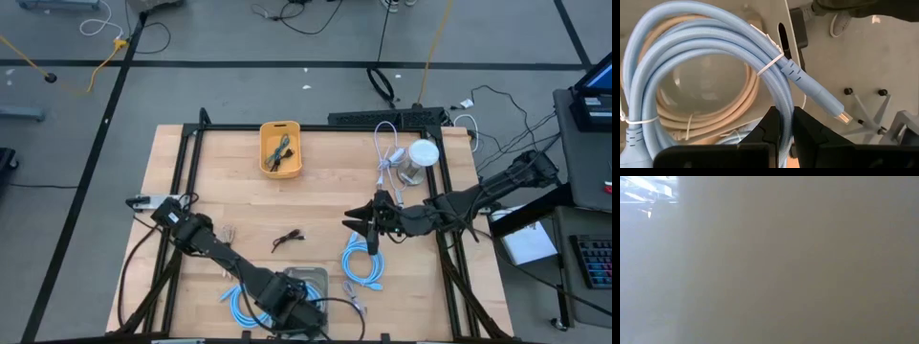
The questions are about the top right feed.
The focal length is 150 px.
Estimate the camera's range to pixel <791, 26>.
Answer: 14.4 cm
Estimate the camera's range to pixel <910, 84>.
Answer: 153.5 cm
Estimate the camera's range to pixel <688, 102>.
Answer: 19.6 cm
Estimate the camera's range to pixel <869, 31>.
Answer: 127.4 cm
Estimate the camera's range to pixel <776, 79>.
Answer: 9.9 cm
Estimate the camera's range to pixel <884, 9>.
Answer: 76.3 cm
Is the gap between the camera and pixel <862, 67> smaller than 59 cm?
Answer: no
